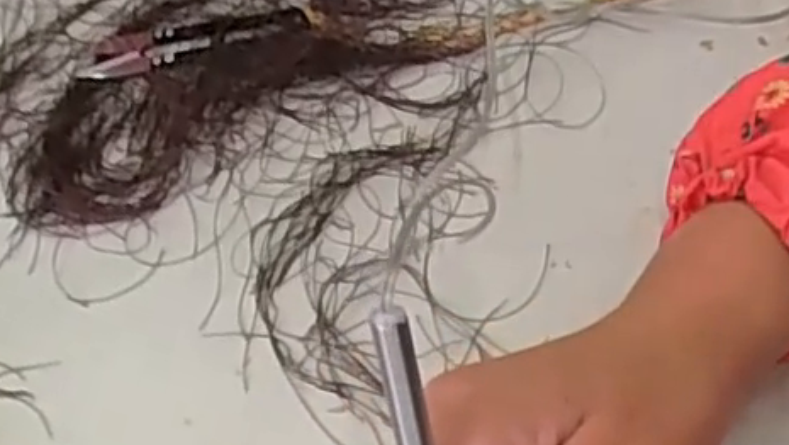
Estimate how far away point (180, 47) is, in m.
0.432
